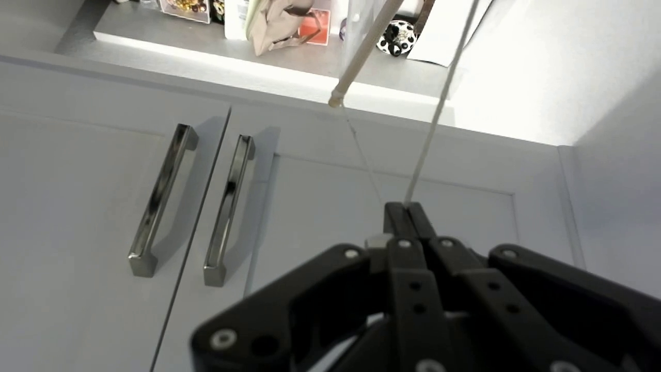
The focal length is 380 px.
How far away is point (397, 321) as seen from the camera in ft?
0.28

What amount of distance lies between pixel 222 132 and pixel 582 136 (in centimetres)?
43.7

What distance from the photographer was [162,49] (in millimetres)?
856

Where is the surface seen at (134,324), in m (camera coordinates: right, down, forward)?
(-0.159, 0.110, 0.302)

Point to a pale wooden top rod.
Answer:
(364,55)

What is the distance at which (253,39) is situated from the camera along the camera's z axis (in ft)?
2.66

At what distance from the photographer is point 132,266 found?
12.14 inches

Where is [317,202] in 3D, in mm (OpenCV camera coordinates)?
(-17, 16, 386)

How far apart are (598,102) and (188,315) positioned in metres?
0.51

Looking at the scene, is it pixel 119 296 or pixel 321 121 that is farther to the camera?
pixel 321 121

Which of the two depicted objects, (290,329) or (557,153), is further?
(557,153)

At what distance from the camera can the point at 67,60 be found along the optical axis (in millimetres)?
424

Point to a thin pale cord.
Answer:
(433, 124)

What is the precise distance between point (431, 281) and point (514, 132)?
62.5 cm

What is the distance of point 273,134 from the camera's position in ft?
1.36

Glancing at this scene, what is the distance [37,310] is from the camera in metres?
0.30

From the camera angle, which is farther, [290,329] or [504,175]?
[504,175]

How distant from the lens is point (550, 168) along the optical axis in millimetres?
462

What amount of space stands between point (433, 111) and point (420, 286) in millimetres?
871
